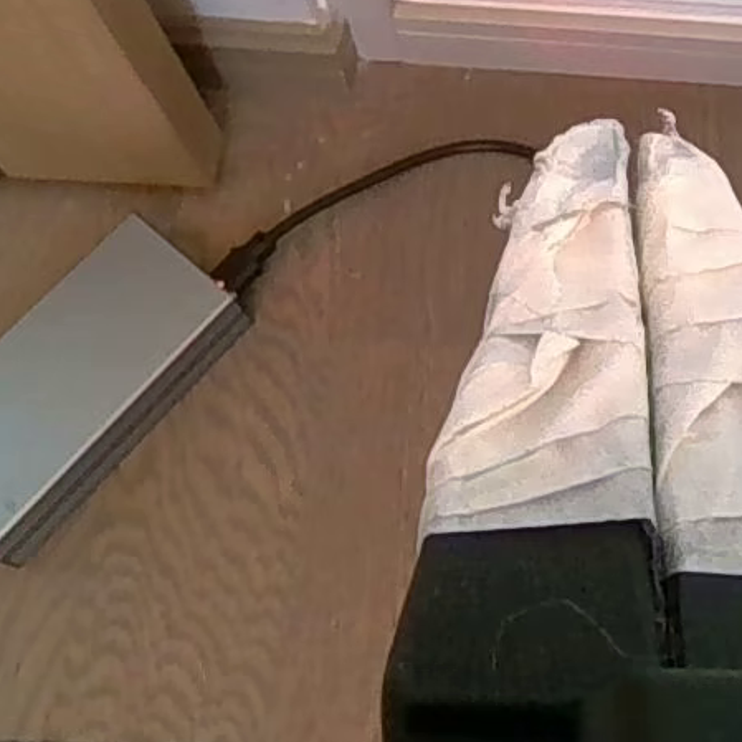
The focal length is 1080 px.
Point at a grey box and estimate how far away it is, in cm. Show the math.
Location: (58, 385)
Edge pixels: (10, 328), (131, 448)
Size in the image = sqrt((131 - 10)**2 + (448 - 328)**2) = 170 px
True size ~ 11.3 cm
Distance = focal length * true size / size in the image = 1080 * 11.3 / 170 = 71.8 cm
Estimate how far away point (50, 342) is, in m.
0.703
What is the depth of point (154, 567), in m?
0.695
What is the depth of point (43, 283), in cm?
78.3
